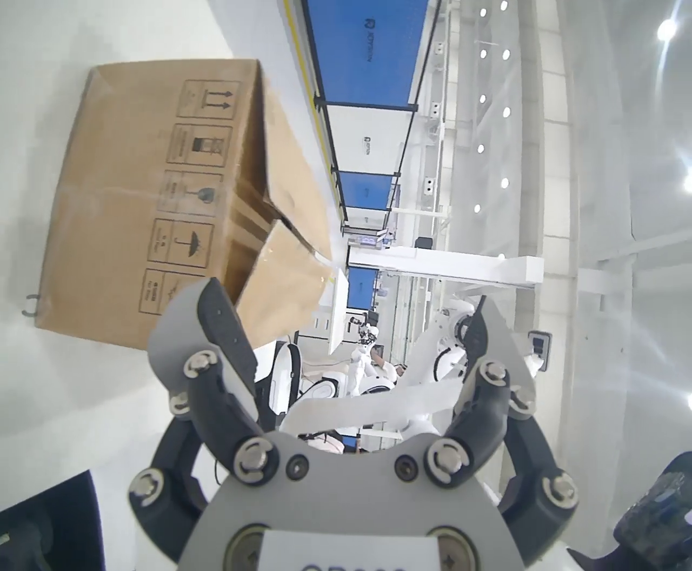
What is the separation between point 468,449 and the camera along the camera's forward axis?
0.209ft

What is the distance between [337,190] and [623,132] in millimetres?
4631

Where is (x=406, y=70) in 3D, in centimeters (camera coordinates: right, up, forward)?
(49.3, 200.3, 231.5)

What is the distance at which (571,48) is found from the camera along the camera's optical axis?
4228 millimetres

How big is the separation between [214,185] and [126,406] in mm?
295

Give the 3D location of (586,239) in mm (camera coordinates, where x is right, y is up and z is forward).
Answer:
(4169, 824, 4410)

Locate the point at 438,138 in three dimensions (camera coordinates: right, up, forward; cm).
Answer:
(207.5, 360.1, 619.2)

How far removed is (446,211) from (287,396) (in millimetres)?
5948

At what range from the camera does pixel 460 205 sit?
629.7 cm

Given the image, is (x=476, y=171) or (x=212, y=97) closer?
(x=212, y=97)

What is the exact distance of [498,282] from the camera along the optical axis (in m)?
5.42

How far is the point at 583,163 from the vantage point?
4357 mm

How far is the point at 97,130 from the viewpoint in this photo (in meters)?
0.20

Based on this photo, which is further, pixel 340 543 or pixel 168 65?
pixel 168 65

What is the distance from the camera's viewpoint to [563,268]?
4603 millimetres

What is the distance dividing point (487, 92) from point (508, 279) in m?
4.45

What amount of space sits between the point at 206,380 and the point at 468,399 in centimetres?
7.8

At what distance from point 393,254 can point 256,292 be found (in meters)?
5.95

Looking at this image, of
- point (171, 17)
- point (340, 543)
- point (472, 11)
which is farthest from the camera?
point (472, 11)

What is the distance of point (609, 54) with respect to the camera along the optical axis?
3.52m

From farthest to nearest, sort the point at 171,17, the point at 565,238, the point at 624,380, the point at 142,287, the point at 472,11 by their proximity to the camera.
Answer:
the point at 472,11 → the point at 565,238 → the point at 624,380 → the point at 171,17 → the point at 142,287

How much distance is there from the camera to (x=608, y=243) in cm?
402.0

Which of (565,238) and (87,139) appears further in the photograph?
(565,238)
